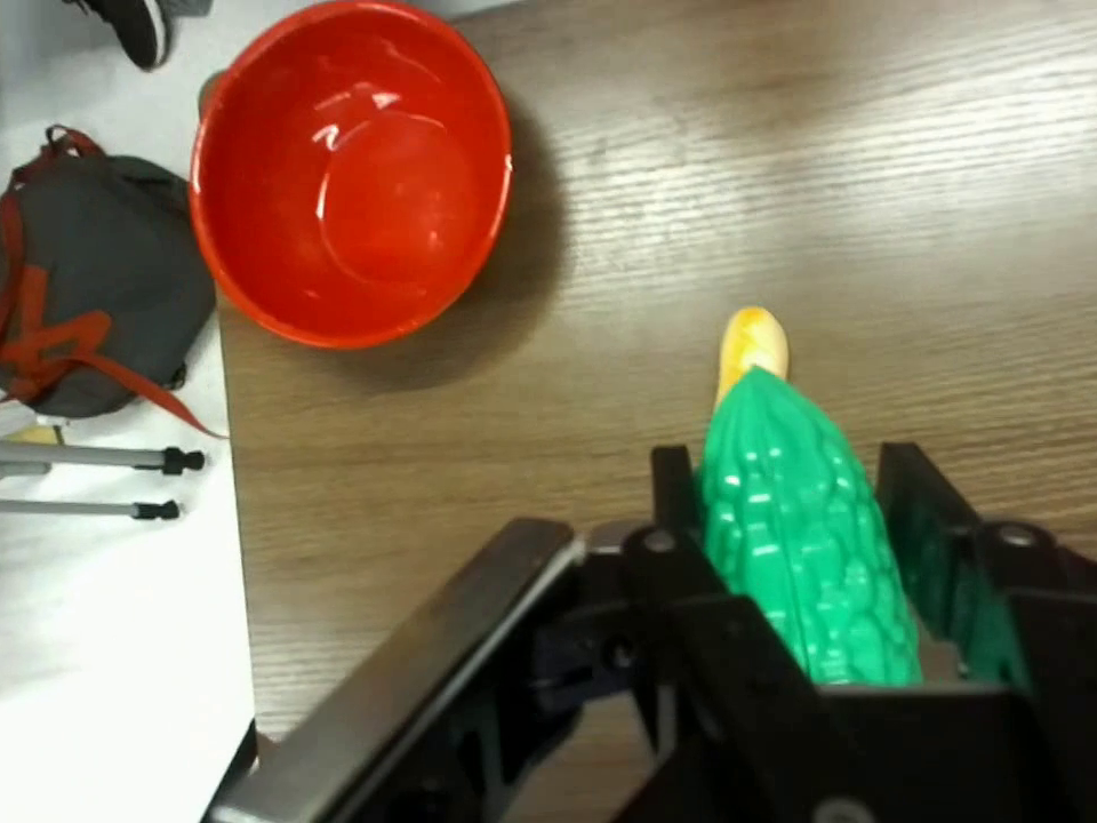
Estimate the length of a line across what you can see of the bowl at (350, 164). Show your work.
Physical span ≈ 14.9 cm
Edges: (192, 160), (509, 188)
Span in the image = √((509 − 192)² + (188 − 160)²) = 318 px
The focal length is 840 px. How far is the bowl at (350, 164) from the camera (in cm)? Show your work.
Distance from the camera = focal length × physical span ÷ span in the image = 840 × 14.9 ÷ 318 = 39.4 cm
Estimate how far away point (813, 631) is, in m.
0.138
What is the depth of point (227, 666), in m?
1.173
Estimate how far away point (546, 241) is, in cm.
41.6
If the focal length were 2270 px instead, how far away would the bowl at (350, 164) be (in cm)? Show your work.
Distance from the camera = focal length × physical span ÷ span in the image = 2270 × 14.9 ÷ 318 = 106.4 cm
